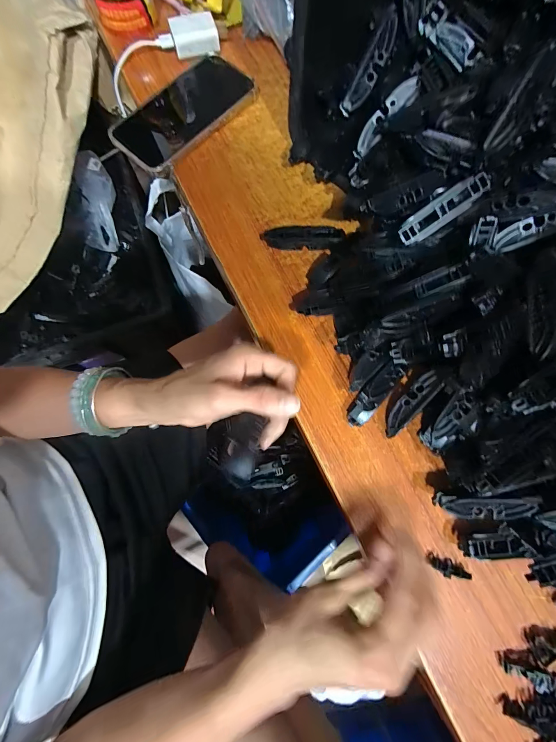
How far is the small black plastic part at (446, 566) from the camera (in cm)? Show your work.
Endpoints: (426, 555), (471, 579)
Real size ≈ 4.2 cm
Size in pixels = √((471 − 426)² + (579 − 555)²) = 51 px
Focal length ≈ 310 px
Depth = focal length × real size / size in pixels = 310 × 4.2 / 51 = 25.5 cm
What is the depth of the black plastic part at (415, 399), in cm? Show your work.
Endpoints: (440, 373), (385, 432)
Real size ≈ 7.0 cm
Size in pixels = √((440 − 385)² + (432 − 373)²) = 81 px
Depth = focal length × real size / size in pixels = 310 × 7.0 / 81 = 26.8 cm
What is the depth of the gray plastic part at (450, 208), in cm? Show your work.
Endpoints: (401, 241), (489, 175)
Real size ≈ 9.0 cm
Size in pixels = √((489 − 401)² + (241 − 175)²) = 110 px
Depth = focal length × real size / size in pixels = 310 × 9.0 / 110 = 25.4 cm
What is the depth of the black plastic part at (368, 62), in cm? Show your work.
Endpoints: (396, 9), (344, 117)
Real size ≈ 10.7 cm
Size in pixels = √((396 − 344)² + (117 − 9)²) = 120 px
Depth = focal length × real size / size in pixels = 310 × 10.7 / 120 = 27.6 cm
